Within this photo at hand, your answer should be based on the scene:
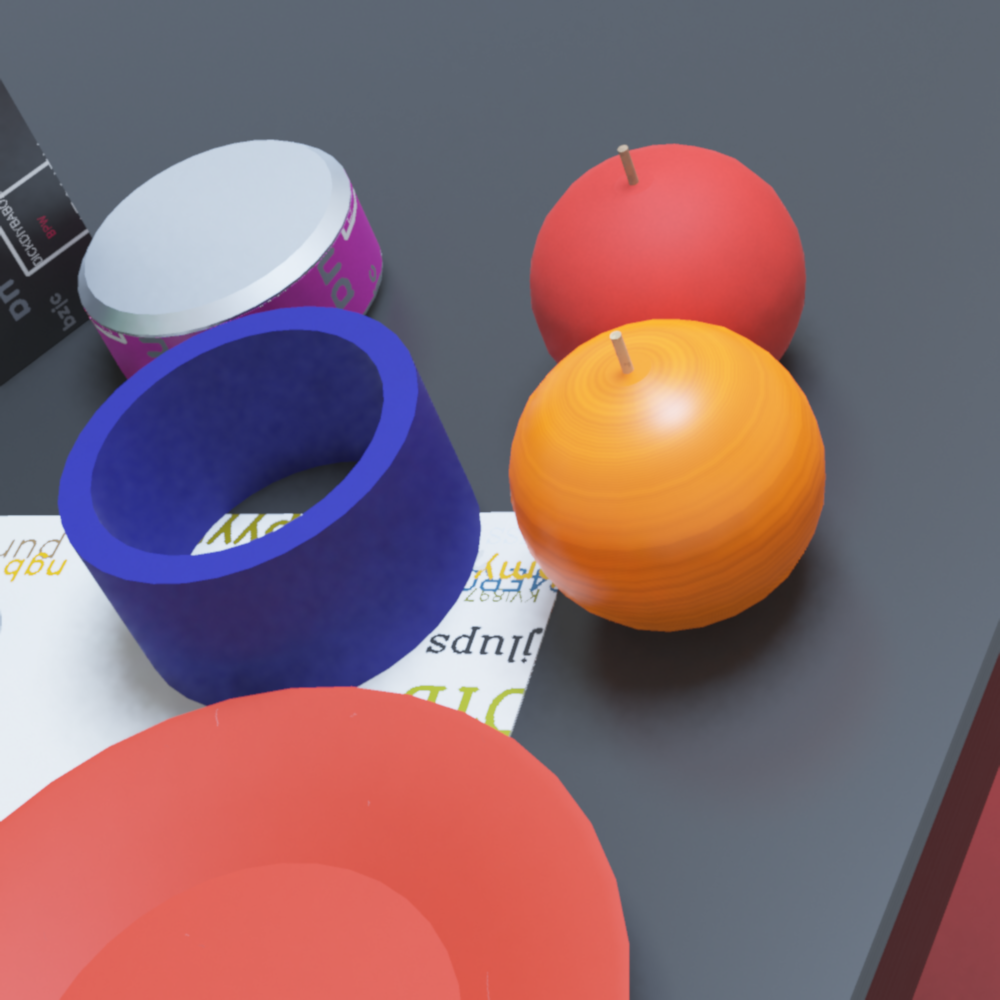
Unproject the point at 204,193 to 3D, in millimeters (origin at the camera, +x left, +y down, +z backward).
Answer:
(87, -90, -592)

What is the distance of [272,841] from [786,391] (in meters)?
0.151

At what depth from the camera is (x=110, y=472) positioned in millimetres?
502

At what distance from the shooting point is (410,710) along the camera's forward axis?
447mm

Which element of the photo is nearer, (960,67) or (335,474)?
(335,474)

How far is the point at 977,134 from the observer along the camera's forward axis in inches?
21.86

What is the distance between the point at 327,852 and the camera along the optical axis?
0.443 metres

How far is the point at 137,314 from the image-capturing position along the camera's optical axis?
22.02 inches

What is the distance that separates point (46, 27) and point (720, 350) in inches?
17.27

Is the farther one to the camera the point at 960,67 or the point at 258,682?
the point at 960,67

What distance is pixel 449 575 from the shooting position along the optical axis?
1.598 feet

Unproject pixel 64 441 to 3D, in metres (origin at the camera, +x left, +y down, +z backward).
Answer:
(0.127, -0.017, -0.589)

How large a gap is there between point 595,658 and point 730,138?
0.638 ft

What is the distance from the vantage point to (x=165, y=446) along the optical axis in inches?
20.46

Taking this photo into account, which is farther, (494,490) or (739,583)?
(494,490)

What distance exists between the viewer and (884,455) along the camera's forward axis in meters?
0.482

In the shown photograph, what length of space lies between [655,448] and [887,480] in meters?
0.082

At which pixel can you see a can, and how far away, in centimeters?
[227, 248], 56.8 centimeters
